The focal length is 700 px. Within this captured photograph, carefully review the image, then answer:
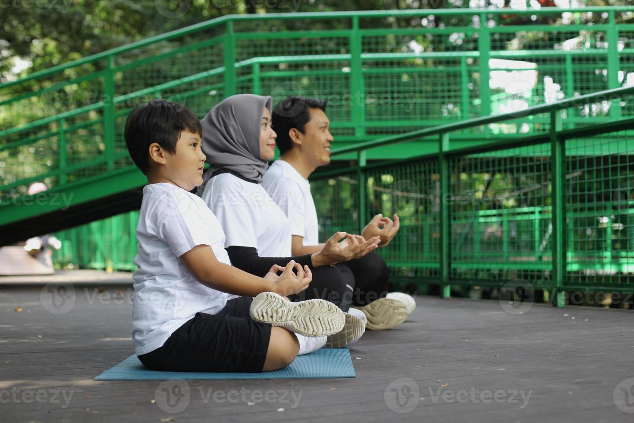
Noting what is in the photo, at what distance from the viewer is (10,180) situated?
379 inches

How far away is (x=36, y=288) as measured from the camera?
1086 cm

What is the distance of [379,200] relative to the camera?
8.80 metres

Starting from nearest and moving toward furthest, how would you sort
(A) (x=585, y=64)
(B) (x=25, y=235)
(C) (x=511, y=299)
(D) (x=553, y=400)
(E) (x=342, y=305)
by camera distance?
(D) (x=553, y=400) → (E) (x=342, y=305) → (C) (x=511, y=299) → (A) (x=585, y=64) → (B) (x=25, y=235)

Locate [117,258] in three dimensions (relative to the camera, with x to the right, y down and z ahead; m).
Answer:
(-5.57, 1.31, 19.50)

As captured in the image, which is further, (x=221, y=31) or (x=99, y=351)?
(x=221, y=31)

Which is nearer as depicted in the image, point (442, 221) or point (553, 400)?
point (553, 400)

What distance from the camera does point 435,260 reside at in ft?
25.9

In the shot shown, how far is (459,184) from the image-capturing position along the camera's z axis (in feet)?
24.8

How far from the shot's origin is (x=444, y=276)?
7.63m

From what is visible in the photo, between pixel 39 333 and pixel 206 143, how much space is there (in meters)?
2.12

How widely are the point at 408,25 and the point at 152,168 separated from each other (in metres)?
16.2

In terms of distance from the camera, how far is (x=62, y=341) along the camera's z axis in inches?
178

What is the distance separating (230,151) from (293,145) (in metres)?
0.95

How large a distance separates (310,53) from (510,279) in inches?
179

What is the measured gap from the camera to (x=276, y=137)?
169 inches

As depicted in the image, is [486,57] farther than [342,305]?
Yes

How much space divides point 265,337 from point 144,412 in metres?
0.73

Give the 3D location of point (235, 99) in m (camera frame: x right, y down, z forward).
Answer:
(-0.45, -0.62, 3.90)

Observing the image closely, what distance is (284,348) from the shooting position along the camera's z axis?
3.03 metres

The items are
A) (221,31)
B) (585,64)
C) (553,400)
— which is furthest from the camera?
(221,31)

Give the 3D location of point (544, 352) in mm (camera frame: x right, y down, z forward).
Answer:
(1169, 725, 3584)

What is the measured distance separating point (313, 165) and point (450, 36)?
219 inches
